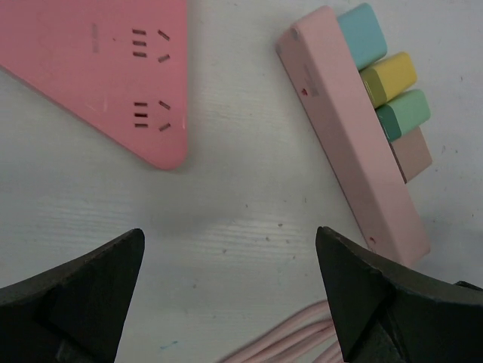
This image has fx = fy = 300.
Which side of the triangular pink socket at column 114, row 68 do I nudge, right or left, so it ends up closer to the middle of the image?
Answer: left
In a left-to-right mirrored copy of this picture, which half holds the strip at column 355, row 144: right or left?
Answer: left
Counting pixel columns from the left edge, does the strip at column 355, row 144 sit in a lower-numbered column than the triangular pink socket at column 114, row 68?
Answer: no
